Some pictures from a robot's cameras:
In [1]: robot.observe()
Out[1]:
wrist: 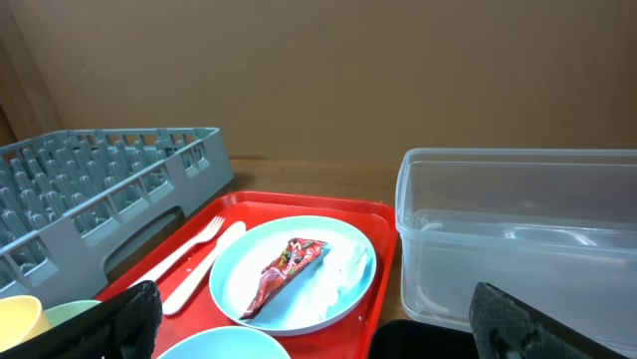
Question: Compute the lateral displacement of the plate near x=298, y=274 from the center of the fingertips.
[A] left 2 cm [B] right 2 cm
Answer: A

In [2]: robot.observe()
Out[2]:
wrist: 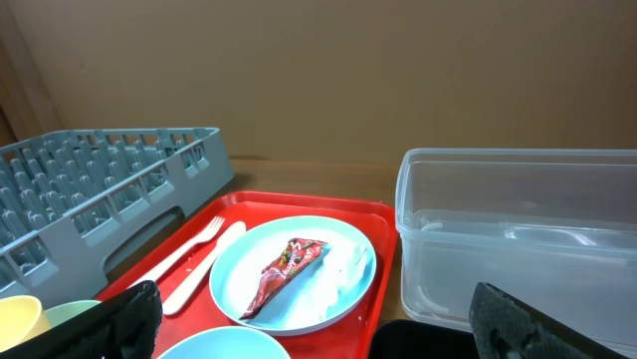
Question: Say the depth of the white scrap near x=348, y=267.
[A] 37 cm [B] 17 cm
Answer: A

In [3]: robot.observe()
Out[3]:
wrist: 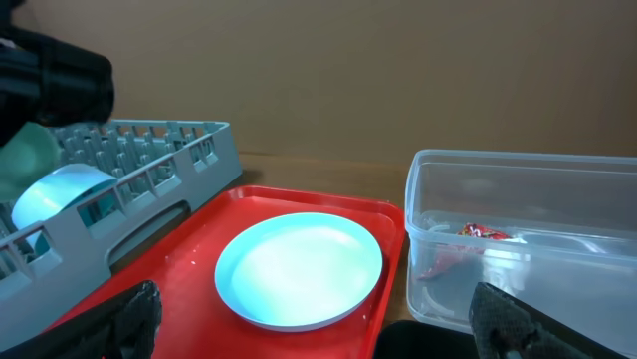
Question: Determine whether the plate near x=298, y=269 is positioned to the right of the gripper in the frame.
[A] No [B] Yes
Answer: A

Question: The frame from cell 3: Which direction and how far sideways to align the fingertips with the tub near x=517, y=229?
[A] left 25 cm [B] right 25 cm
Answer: B

